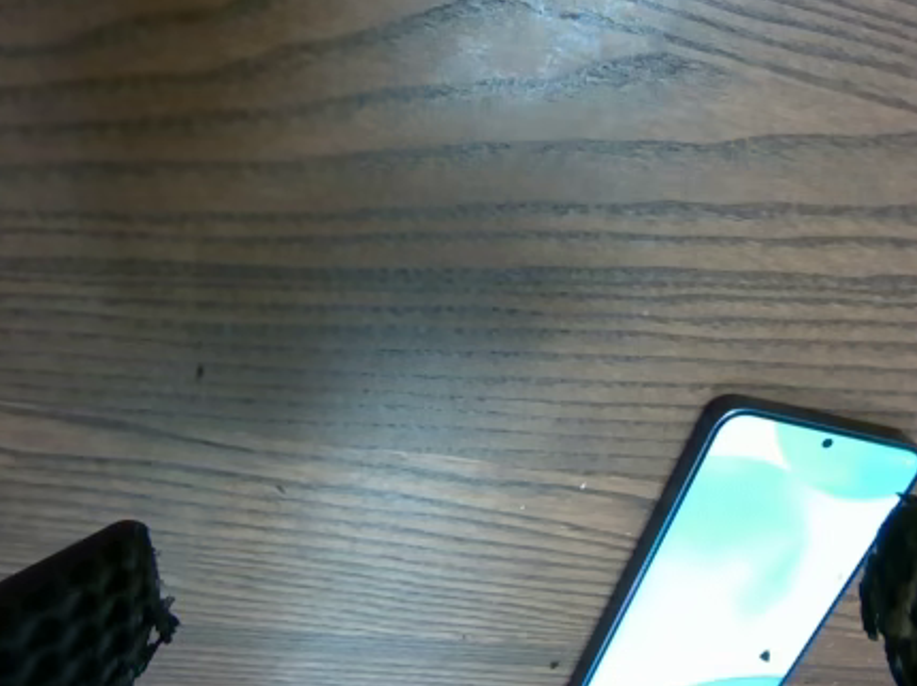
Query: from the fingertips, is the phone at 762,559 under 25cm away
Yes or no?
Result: Yes
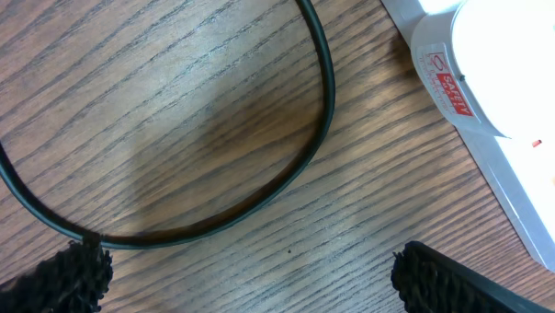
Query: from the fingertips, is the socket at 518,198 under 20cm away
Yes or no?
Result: Yes
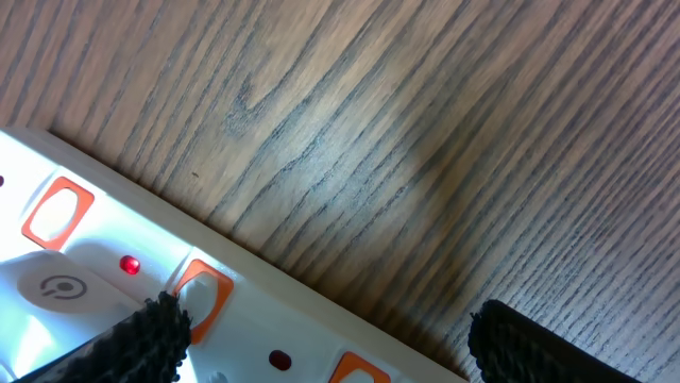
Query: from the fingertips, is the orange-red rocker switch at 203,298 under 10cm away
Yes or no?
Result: Yes
